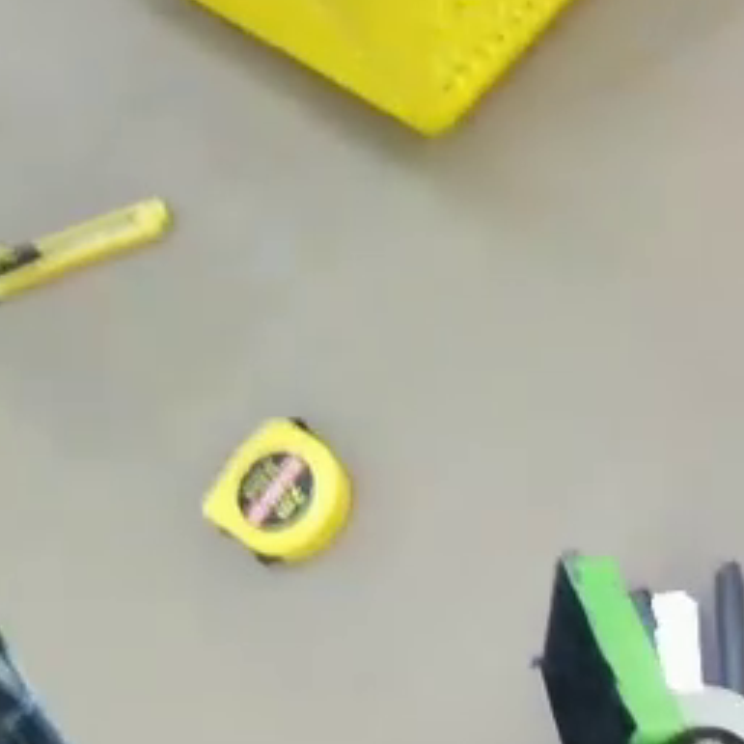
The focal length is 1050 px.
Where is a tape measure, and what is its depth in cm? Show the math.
Location: (279, 493)
Opposite edges: (245, 542), (325, 446)
Apparent span = sqrt((325 - 245)^2 + (542 - 446)^2) = 125 px
Real span: about 5.7 cm
Distance from the camera = focal length * real span / apparent span = 1050 * 5.7 / 125 = 47.9 cm
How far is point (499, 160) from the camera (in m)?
0.540
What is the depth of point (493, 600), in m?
0.428
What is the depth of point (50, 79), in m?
0.746
